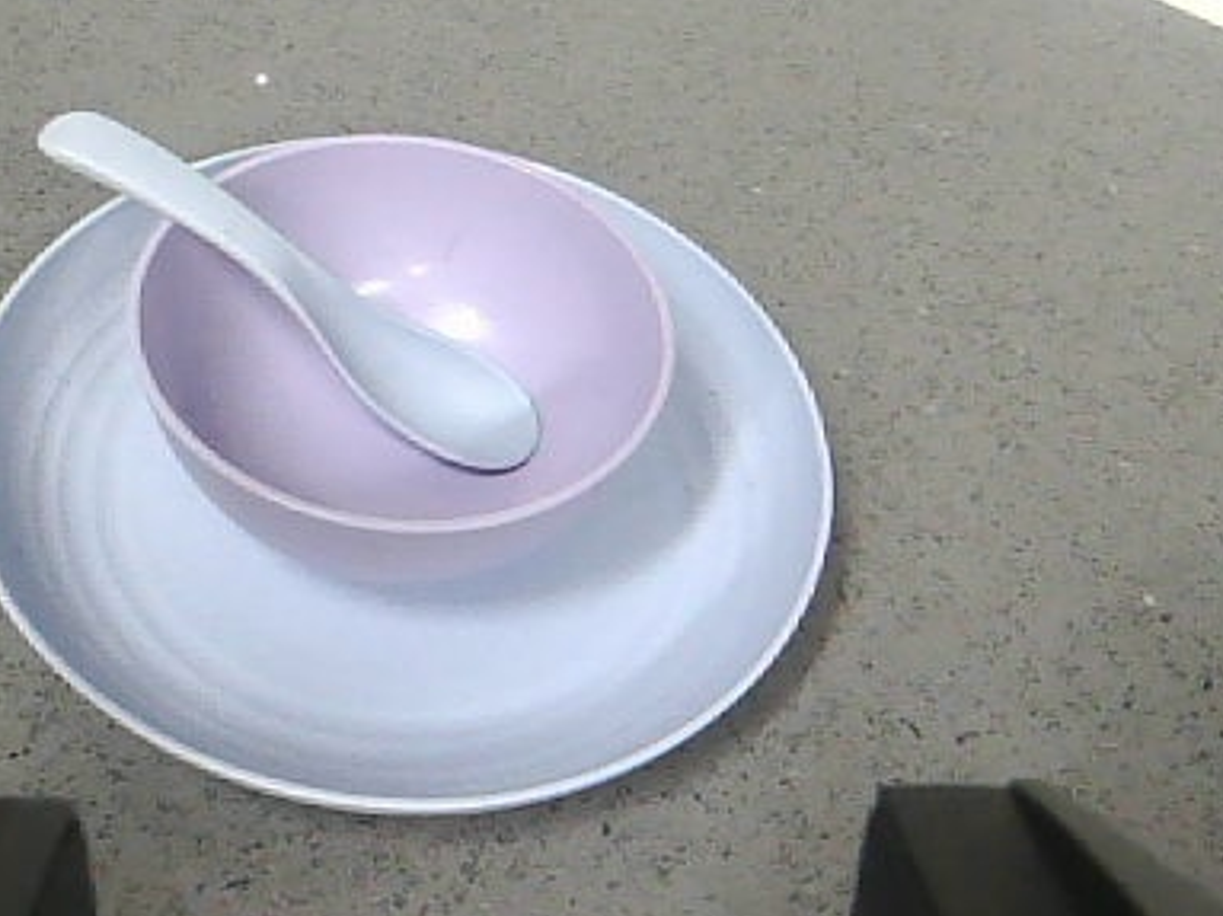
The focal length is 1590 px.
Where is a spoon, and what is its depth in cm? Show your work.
Location: (448, 397)
Edges: (42, 129), (529, 453)
Size in pixels = sqrt((529 - 42)**2 + (453 - 129)**2) = 585 px
True size ~ 14.9 cm
Depth = focal length * true size / size in pixels = 1590 * 14.9 / 585 = 40.5 cm
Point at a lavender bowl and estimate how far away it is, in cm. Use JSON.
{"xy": [461, 237], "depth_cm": 44.4}
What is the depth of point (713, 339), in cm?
45.7
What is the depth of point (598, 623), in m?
0.40
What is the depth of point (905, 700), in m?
0.41
